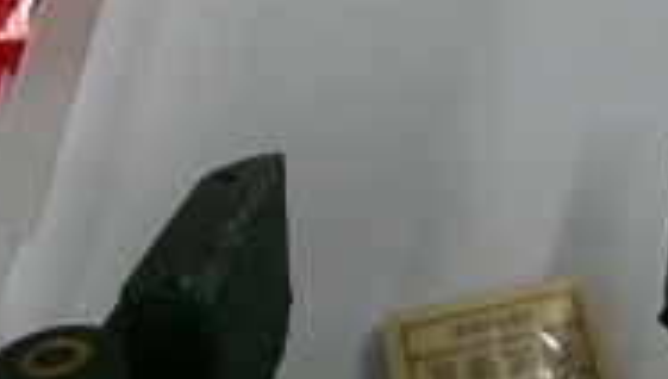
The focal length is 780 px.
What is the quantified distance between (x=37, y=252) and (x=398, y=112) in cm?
6.9

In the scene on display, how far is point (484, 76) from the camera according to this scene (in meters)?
0.143

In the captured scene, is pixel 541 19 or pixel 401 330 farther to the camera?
pixel 541 19

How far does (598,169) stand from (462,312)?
3.7 centimetres

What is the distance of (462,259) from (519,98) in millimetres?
32

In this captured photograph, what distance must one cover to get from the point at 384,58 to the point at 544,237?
0.045 meters

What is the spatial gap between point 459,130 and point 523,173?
14mm

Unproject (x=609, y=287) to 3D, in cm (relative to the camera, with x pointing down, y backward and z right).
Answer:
(1.7, -13.0, 4.7)

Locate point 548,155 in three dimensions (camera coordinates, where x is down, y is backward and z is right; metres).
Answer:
(-0.006, -0.138, 0.039)

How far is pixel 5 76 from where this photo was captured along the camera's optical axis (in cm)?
14.7

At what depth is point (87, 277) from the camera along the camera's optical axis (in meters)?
0.140

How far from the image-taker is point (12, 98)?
0.460 feet

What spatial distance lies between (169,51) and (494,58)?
6.2 cm

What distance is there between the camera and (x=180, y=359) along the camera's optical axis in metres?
0.072

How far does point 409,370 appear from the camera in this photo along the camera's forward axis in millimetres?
123

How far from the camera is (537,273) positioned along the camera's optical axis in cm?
13.2

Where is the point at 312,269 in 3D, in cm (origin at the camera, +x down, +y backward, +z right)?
(1.4, -13.6, -0.3)

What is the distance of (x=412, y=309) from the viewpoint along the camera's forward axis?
125mm

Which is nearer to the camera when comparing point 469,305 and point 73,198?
point 469,305

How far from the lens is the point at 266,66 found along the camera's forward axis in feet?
0.489
